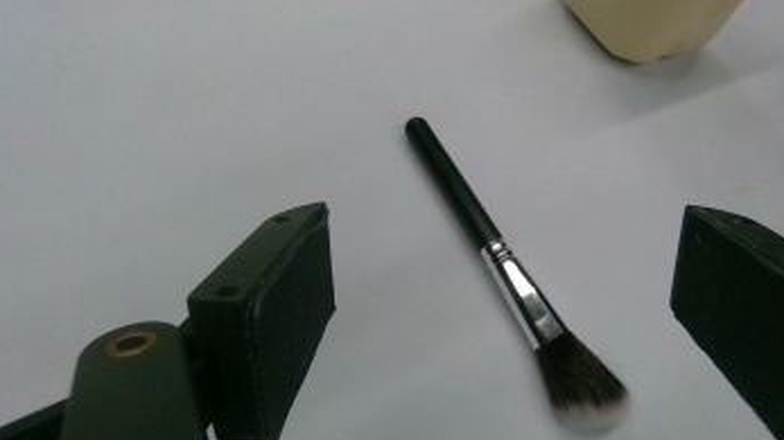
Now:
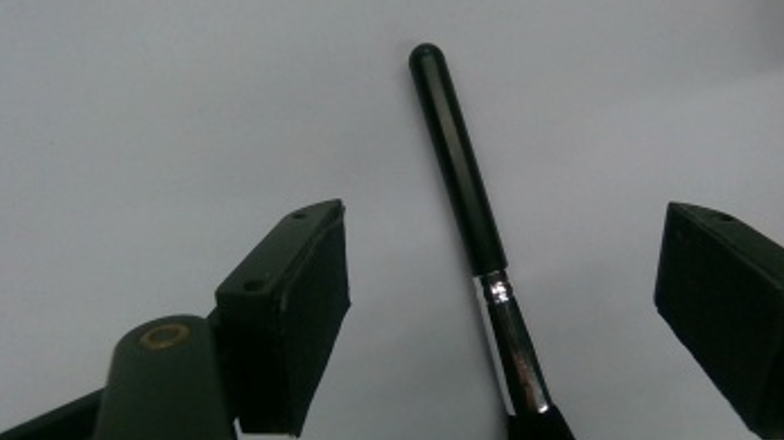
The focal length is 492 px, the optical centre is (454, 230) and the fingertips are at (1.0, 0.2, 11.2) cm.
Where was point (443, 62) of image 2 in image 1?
[429, 128]
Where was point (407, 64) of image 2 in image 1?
[403, 131]
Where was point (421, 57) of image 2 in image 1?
[414, 125]
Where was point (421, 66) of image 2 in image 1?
[415, 131]
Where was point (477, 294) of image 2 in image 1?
[487, 264]
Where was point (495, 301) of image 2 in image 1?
[498, 257]
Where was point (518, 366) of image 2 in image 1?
[532, 306]
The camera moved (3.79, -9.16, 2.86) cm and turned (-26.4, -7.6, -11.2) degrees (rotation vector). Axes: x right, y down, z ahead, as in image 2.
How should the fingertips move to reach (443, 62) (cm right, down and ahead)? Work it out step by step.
Same point in image 1: (429, 128)
Lens distortion: small
Without the rotation = (429, 128) rotated by (26.4, 7.6, 11.2) degrees = (549, -153)
Disparity in y = -153 - 62 = -215 px
Pixels from centre = -153 - 230 = -383 px
Depth = (focal length * move down - pixels from centre * move ahead) / disparity = (492 * (-9.16) - (-383) * 2.86) / (-215) = (-4506.72 - (-1095.38)) / (-215) = -3411.34 / (-215) = 15.9 cm
Right of the camera = (x - centre x) * depth / focal length = (443 - 454) * 15.9 / 492 = -0.4 cm
Down from the camera = (y - centre y) * depth / focal length = (62 - 230) * 15.9 / 492 = -5.4 cm
Offset = (right, down, depth) - fingertips = (-0.4, -5.4, 15.9) - (1.0, 0.2, 11.2) = (-1.4, -5.6, 4.7) cm
Between the fingers? no
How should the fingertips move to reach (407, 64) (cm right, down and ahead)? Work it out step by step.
Same point in image 1: (403, 131)
Lens distortion: small
Without the rotation = (403, 131) rotated by (26.4, 7.6, 11.2) degrees = (516, -153)
Disparity in y = -153 - 64 = -217 px
Pixels from centre = -153 - 230 = -383 px
Depth = (focal length * move down - pixels from centre * move ahead) / disparity = (492 * (-9.16) - (-383) * 2.86) / (-217) = (-4506.72 - (-1095.38)) / (-217) = -3411.34 / (-217) = 15.7 cm
Right of the camera = (x - centre x) * depth / focal length = (407 - 454) * 15.7 / 492 = -1.5 cm
Down from the camera = (y - centre y) * depth / focal length = (64 - 230) * 15.7 / 492 = -5.3 cm
Offset = (right, down, depth) - fingertips = (-1.5, -5.3, 15.7) - (1.0, 0.2, 11.2) = (-2.5, -5.5, 4.5) cm
Between the fingers? no
